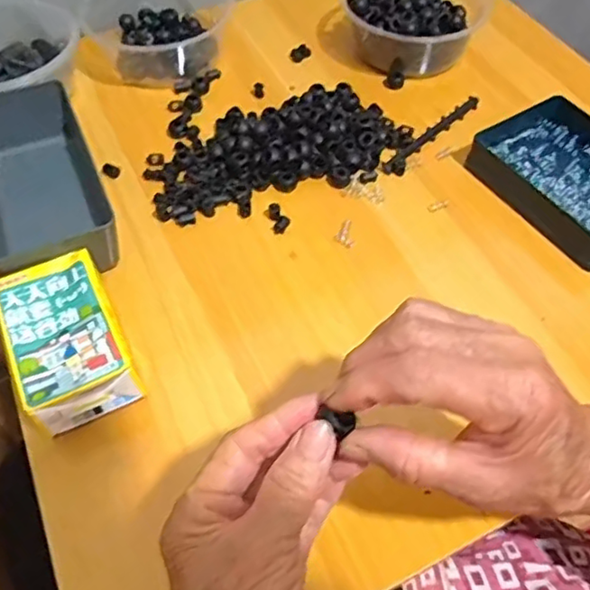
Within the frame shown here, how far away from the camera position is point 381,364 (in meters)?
0.25

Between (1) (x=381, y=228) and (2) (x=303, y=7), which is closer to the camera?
(1) (x=381, y=228)

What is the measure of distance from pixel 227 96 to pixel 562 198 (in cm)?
31.5

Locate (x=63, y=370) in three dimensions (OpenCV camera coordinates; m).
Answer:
(-0.137, 0.045, 0.365)

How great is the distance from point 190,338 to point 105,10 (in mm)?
389

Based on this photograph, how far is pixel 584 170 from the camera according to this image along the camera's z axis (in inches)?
19.89

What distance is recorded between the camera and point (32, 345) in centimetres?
37.7

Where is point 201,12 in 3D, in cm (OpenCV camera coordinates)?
(-10.1, -30.7, 65.2)

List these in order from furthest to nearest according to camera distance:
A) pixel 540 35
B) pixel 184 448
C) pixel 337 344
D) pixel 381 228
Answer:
pixel 540 35
pixel 381 228
pixel 337 344
pixel 184 448

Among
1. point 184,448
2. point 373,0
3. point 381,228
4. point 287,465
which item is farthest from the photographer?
point 373,0

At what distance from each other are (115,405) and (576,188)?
0.40m

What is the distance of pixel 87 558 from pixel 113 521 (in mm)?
23

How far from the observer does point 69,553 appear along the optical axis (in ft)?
1.11

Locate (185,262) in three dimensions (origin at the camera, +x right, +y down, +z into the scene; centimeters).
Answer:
(-8.3, -2.5, 46.3)

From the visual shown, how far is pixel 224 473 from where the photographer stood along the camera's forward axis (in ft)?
0.86

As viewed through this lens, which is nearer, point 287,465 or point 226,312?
point 287,465

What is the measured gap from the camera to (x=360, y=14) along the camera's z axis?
56.1 centimetres

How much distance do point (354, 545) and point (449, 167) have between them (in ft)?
1.07

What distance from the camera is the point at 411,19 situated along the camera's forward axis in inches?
21.89

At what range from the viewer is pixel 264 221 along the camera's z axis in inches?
19.07

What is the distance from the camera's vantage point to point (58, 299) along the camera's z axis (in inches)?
15.72

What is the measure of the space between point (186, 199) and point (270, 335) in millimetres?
145

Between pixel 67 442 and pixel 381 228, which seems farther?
pixel 381 228
